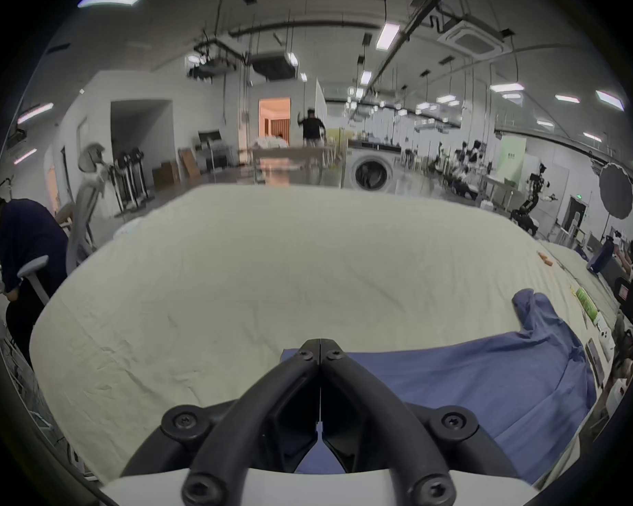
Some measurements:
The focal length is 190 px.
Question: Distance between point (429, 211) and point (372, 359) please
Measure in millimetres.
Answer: Roughly 762 millimeters.

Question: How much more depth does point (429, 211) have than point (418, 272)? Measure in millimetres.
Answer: Roughly 359 millimeters.

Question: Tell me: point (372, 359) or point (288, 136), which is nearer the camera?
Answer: Point (372, 359).

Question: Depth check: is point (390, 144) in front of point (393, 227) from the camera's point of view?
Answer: No.

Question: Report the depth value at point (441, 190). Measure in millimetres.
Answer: Roughly 4216 millimeters.

